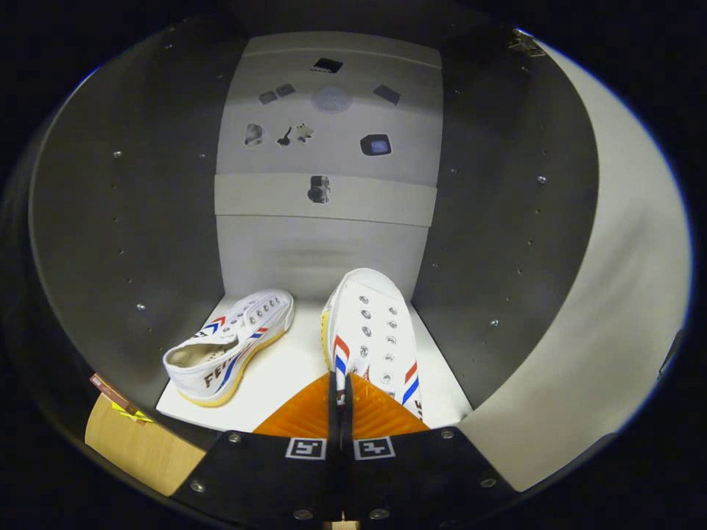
Depth reading at the white shelf at (292, 369)? Give it in cm. Answer in a sentence.
=> I'd estimate 25.3 centimeters.
What's the distance between the white shelf at (292, 369) and the spot at (230, 400)? Give it in cm. Tell me briefly.
=> Best guess: 8.7 centimeters.
How much distance lies between the spot at (540, 210) and the spot at (456, 160), point to point? Give it in cm. Tell me briefly.
=> Just about 18.9 centimeters.
Camera-to-spot at (456, 160) range? Give it in cm. Tell me briefly.
=> 30.2 centimeters, roughly.
Which sits in front relative to the camera, the spot at (323, 265) or the spot at (351, 152)? Answer in a sentence.
=> The spot at (351, 152) is nearer.
